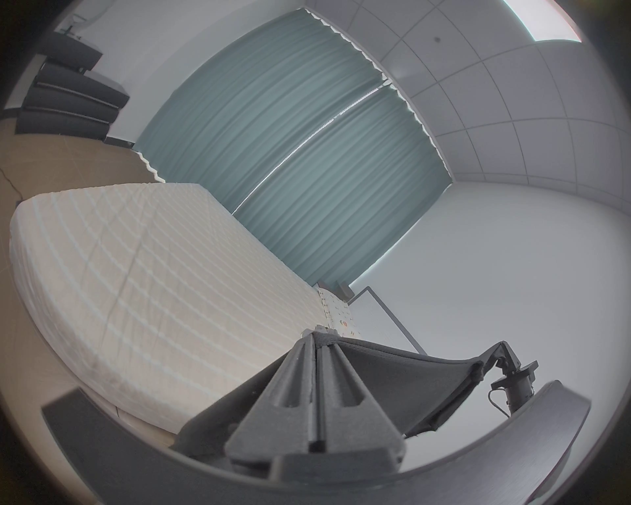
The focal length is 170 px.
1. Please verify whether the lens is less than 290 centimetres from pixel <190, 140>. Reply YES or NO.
YES
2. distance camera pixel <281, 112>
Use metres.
about 1.491 metres
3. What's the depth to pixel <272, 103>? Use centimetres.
about 143.9 centimetres
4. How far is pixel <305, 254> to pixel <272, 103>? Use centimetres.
about 176.9 centimetres
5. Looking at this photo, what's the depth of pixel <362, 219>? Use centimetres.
about 202.9 centimetres
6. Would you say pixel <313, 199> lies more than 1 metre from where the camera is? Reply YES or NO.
YES
